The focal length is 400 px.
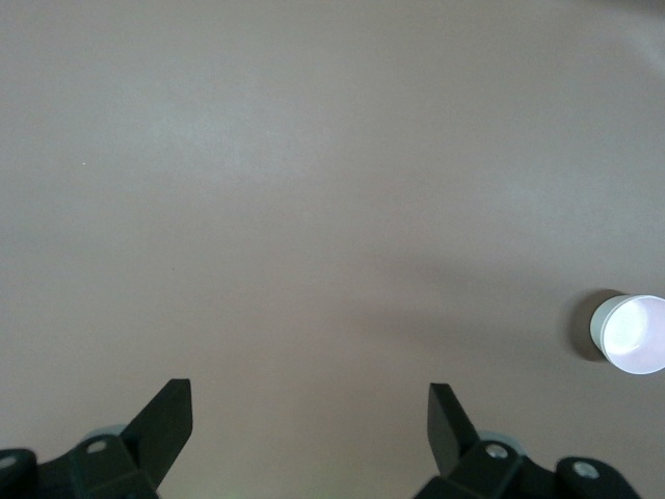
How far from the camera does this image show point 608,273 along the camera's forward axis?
62.7 cm

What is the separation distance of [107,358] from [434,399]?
2.176 ft

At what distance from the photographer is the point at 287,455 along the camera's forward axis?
0.67 metres

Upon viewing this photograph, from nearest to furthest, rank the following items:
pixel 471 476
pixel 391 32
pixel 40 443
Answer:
1. pixel 471 476
2. pixel 391 32
3. pixel 40 443

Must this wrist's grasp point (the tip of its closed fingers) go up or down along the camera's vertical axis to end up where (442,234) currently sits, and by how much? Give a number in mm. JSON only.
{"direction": "up", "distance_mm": 92}

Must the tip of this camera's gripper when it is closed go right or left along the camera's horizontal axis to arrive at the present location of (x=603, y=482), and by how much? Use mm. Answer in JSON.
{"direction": "right", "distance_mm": 73}

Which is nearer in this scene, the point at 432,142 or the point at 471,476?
the point at 471,476

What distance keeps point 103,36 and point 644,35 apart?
0.79 meters

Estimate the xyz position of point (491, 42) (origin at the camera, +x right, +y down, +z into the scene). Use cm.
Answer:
(22.9, -31.0, 58.5)

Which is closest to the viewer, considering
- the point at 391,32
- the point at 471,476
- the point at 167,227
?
the point at 471,476

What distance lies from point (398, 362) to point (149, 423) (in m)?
0.56

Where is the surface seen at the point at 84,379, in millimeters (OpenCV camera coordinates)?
(-413, 207, 657)

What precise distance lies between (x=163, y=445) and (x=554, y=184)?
642 mm

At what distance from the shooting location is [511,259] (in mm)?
626

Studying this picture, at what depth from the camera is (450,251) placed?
2.051 ft

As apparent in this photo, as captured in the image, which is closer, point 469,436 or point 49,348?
point 469,436

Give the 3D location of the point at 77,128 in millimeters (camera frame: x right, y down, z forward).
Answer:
(-392, -190, 605)

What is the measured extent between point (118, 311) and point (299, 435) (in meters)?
0.36

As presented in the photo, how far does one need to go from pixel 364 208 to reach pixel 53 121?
1.603 feet

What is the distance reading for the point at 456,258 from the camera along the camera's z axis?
626mm

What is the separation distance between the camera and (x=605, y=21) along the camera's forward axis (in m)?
0.58

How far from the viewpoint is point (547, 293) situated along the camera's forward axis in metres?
0.63

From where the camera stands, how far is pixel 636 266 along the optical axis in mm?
625

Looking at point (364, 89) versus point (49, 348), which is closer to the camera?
point (364, 89)

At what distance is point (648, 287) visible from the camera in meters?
0.63

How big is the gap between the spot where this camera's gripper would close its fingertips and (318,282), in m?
0.47

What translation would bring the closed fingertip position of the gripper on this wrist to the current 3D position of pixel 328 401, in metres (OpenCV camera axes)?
(-0.001, 0.179, 0.493)
